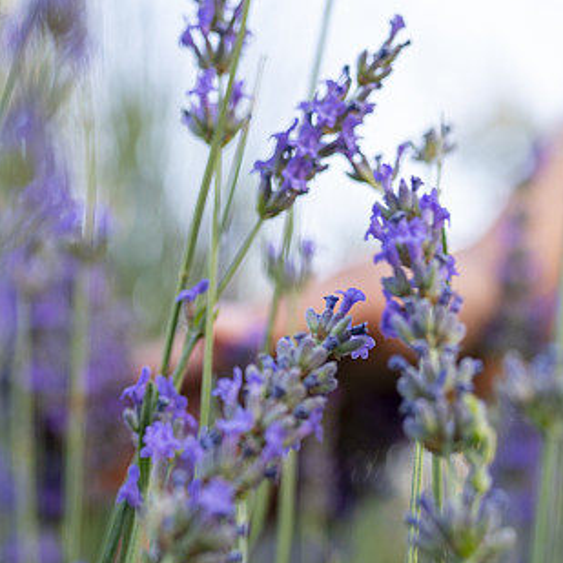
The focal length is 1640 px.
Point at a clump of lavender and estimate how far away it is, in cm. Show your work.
Location: (436, 368)
Edges: (392, 168), (472, 558)
Size in pixels = sqrt((472 - 392)**2 + (558 - 168)**2) = 398 px
Physical size ~ 5.3 cm
Depth = focal length * physical size / size in pixels = 1640 * 5.3 / 398 = 21.8 cm
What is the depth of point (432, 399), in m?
0.21
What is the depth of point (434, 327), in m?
0.22
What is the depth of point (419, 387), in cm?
21.7
